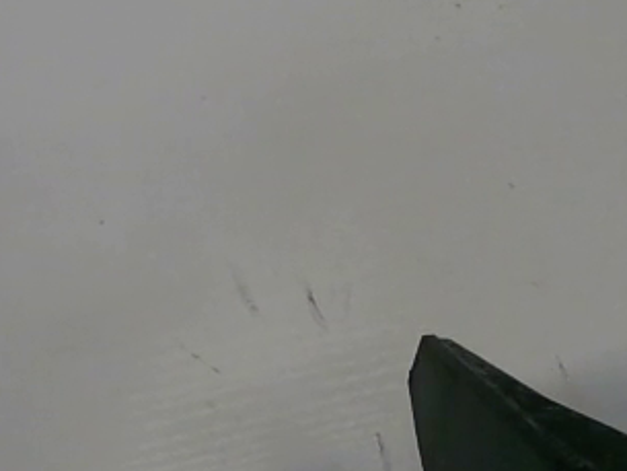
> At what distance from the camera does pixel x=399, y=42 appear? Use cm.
Approximately 31.7 cm.
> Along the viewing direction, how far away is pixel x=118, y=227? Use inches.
Pixel x=118, y=227 sits about 12.3 in away.
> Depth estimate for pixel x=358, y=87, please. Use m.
Estimated at 0.314 m.
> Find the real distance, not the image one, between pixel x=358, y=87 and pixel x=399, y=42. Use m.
~0.024 m
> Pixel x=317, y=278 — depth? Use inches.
It's 11.5 in away.
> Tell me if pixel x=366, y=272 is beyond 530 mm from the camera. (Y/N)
N.
